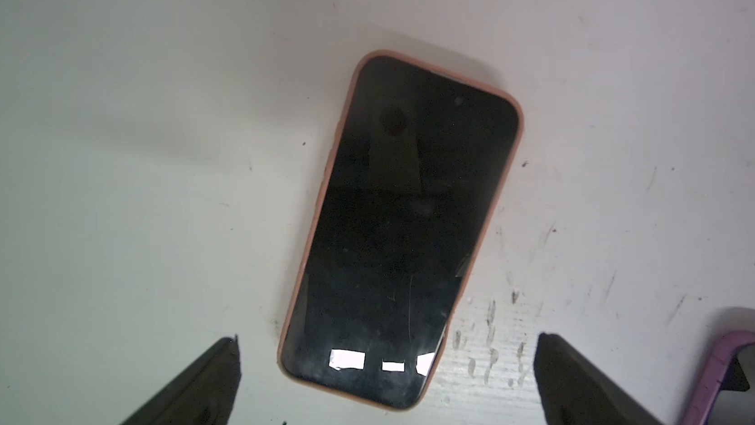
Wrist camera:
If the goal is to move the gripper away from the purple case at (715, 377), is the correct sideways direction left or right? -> left
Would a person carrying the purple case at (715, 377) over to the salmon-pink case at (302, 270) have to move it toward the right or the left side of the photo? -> left
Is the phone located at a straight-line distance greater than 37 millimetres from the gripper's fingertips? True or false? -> true
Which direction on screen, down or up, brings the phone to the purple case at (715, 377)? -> down
